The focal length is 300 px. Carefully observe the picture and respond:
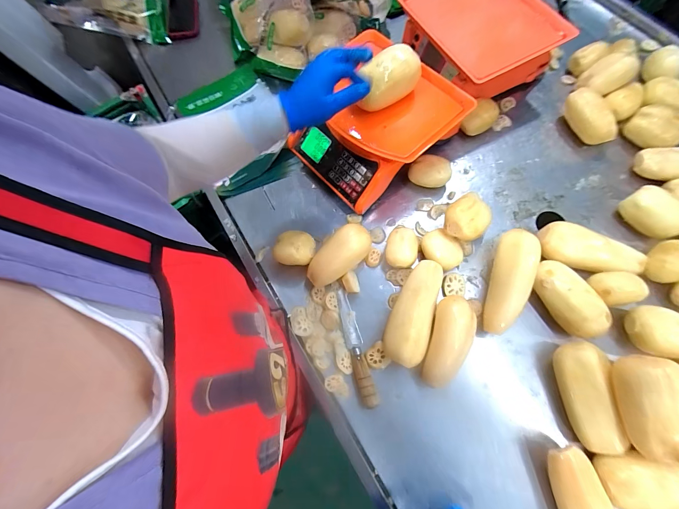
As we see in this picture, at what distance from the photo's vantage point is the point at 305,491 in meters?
1.172

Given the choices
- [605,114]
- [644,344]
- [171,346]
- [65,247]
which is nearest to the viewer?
[65,247]

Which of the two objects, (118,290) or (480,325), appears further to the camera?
(480,325)

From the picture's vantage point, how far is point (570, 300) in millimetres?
482

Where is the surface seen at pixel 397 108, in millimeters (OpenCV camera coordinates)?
(109, -272, 559)

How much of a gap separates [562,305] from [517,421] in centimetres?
20.1

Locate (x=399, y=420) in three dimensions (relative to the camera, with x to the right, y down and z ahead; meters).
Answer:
(0.099, 0.275, 0.495)

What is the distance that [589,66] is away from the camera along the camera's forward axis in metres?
0.678

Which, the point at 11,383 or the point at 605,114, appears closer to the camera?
the point at 11,383

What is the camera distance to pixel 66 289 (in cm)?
17.2

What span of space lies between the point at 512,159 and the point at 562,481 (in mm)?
574

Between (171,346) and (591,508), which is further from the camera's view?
(591,508)

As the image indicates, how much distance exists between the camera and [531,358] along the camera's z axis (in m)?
0.516

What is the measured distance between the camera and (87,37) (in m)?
0.938

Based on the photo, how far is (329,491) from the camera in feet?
3.794

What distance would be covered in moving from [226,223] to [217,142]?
0.750ft

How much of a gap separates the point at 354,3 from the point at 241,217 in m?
0.572

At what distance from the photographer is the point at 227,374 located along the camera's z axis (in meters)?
0.235

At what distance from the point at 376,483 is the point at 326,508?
2.960 ft

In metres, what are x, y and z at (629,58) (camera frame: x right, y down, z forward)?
(0.597, -0.404, 0.615)

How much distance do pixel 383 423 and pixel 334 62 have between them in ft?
1.820

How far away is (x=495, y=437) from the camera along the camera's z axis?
1.576 ft

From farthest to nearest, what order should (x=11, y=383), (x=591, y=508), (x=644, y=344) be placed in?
(x=644, y=344)
(x=591, y=508)
(x=11, y=383)
